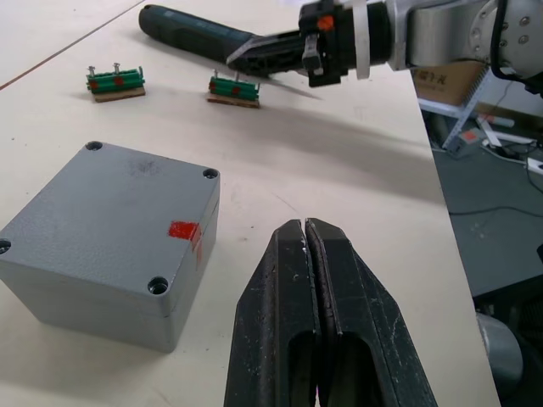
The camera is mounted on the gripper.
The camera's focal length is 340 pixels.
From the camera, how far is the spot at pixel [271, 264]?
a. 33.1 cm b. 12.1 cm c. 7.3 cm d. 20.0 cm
c. 7.3 cm
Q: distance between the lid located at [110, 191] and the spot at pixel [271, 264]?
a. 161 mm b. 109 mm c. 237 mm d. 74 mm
b. 109 mm
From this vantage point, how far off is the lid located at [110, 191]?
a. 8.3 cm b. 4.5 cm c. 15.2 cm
c. 15.2 cm
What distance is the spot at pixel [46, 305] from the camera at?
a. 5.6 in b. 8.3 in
a. 5.6 in
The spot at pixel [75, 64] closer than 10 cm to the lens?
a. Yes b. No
b. No
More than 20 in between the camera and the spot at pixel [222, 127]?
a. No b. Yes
a. No
